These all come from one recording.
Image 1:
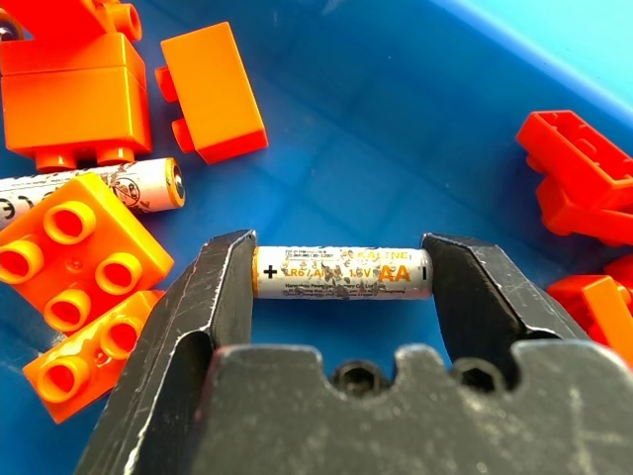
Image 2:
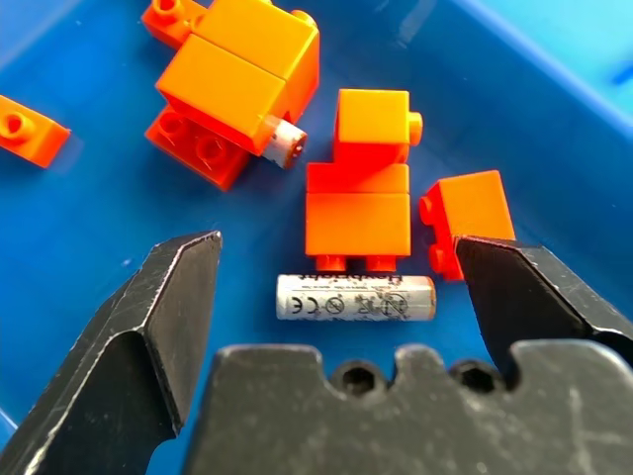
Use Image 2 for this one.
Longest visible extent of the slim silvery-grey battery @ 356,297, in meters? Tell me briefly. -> The span of the slim silvery-grey battery @ 356,297 along its longest direction is 0.047 m.
